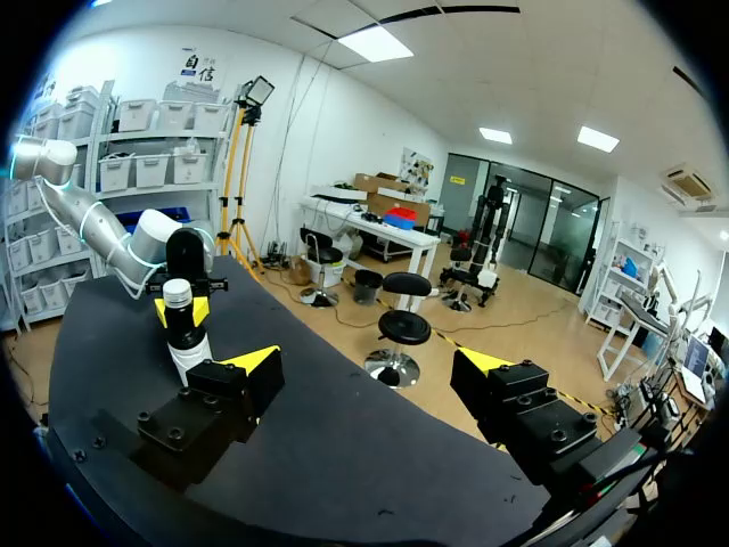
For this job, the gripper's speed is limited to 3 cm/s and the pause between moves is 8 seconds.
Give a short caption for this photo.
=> Robot arm and bottle in a lab
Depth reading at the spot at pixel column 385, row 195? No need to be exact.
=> Approximately 10 feet
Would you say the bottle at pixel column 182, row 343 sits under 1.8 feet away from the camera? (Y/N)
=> Y
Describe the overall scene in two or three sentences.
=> A wide fisheye view shows a lab or workshop with a dark table in the foreground and open black-and-yellow gripper jaws at the bottom. A white robot arm on the left reaches toward a black and white bottle over the table. Behind it are shelves of pale bins, a yellow tripod light, black stools, a white table and glass doors.
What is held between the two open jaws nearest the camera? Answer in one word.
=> Nothing
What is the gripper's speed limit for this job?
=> 3 cm/s
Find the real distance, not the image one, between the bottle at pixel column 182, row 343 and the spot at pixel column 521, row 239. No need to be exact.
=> Approximately 17 feet
